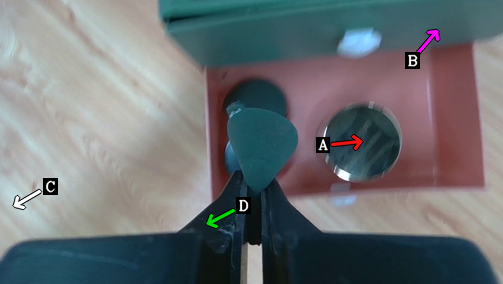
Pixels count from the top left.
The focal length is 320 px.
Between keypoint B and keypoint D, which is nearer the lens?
keypoint D
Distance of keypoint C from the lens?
14.3 inches
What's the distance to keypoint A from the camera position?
9.0 inches
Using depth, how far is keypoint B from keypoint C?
17.1 inches
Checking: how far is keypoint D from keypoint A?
6.6 inches
